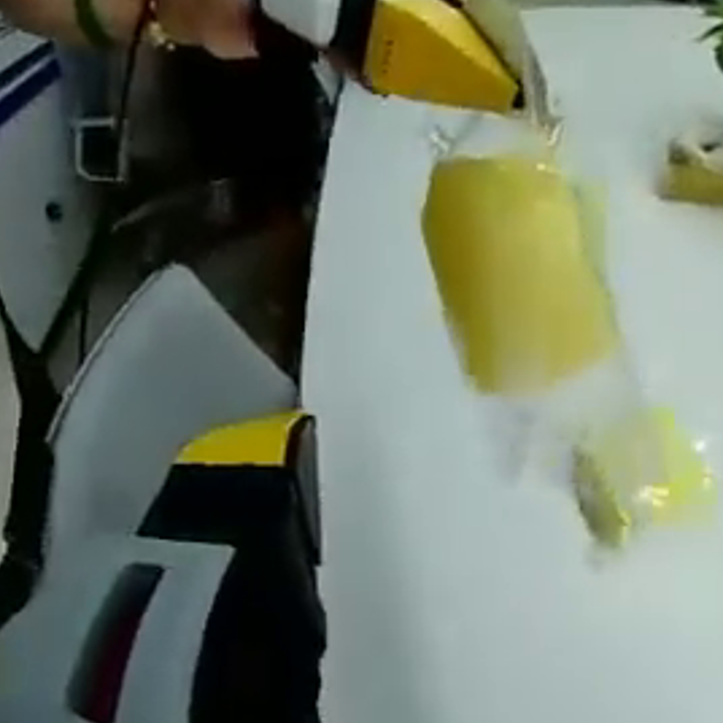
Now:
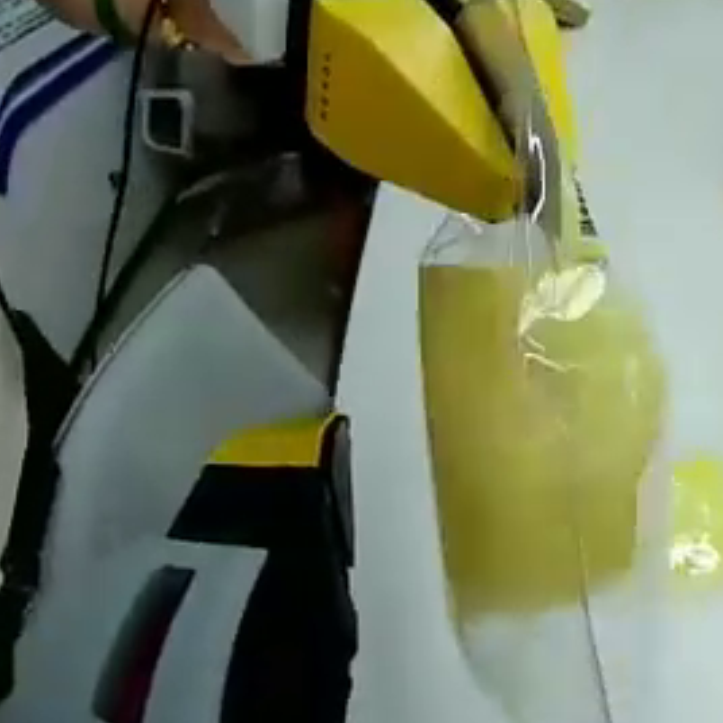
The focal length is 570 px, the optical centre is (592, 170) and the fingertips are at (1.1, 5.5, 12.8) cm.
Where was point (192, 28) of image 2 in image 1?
[182, 31]
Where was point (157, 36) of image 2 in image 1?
[147, 39]
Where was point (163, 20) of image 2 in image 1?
[151, 25]
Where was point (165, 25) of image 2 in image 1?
[153, 29]
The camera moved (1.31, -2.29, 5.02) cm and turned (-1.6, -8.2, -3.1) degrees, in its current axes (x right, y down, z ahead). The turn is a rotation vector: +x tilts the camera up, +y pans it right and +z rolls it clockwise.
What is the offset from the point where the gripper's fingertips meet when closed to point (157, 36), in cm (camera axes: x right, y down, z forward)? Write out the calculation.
In image 1: (147, 39)
Lens distortion: large, but it mostly cancels out here
With the camera's turn undone = (147, 39) rotated by (1.6, 8.2, 3.1) degrees = (271, 15)
Shift in x = 271 − 157 = 114 px
Pixels from centre = 271 − 592 = -321 px
Depth = (focal length × move right − pixels from centre × move ahead) / shift = (570 × 1.31 − (-321) × 5.02) / 114 = (746.7 − (-1611.42)) / 114 = 2358.12 / 114 = 20.7 cm
Right of the camera ≈ -20.7 cm
Down from the camera ≈ -6.4 cm
Offset = (right, down, depth) − fingertips = (-20.7, -6.4, 20.7) − (1.1, 5.5, 12.8) = (-21.8, -11.9, 7.9) cm
Is that point where the fingertips would close? no
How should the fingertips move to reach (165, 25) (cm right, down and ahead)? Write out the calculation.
In image 1: (153, 29)
Lens distortion: large, but it mostly cancels out here
With the camera's turn undone = (153, 29) rotated by (1.6, 8.2, 3.1) degrees = (276, 6)
Shift in x = 276 − 165 = 111 px
Pixels from centre = 276 − 592 = -316 px
Depth = (focal length × move right − pixels from centre × move ahead) / shift = (570 × 1.31 − (-316) × 5.02) / 111 = (746.7 − (-1586.32)) / 111 = 2333.02 / 111 = 21.0 cm
Right of the camera ≈ -20.5 cm
Down from the camera ≈ -7.0 cm
Offset = (right, down, depth) − fingertips = (-20.5, -7.0, 21.0) − (1.1, 5.5, 12.8) = (-21.6, -12.5, 8.2) cm
Is that point where the fingertips would close? no
